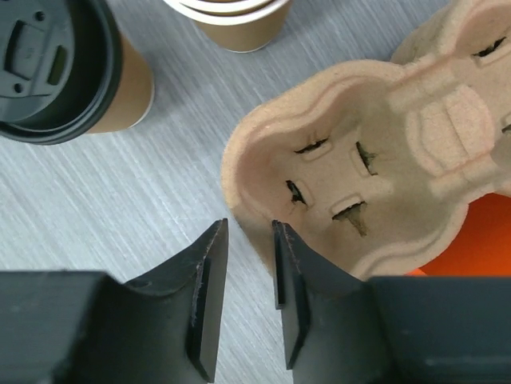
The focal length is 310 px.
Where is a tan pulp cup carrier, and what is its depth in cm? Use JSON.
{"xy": [371, 156], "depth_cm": 18.3}
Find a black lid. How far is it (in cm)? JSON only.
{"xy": [61, 50], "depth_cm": 14.0}
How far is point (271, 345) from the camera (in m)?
0.264
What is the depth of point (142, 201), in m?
0.253
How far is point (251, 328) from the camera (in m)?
0.263
